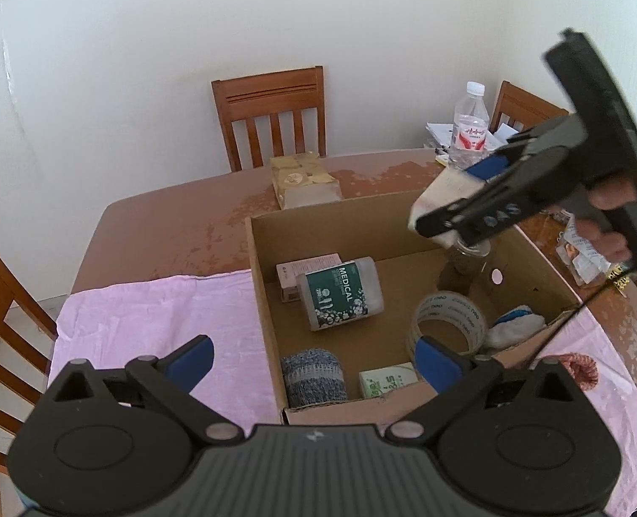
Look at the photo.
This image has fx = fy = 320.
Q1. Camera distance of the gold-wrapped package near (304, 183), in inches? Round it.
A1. Around 18 inches

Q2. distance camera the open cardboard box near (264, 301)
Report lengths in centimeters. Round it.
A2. Around 26 centimeters

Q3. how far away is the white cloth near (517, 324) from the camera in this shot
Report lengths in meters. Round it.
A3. Around 0.27 meters

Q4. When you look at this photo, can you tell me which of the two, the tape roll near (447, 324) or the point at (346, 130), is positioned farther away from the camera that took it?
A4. The point at (346, 130)

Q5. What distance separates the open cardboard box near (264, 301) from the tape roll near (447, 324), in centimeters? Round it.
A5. Around 21 centimeters

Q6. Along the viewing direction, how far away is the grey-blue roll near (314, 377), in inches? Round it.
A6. Around 10 inches

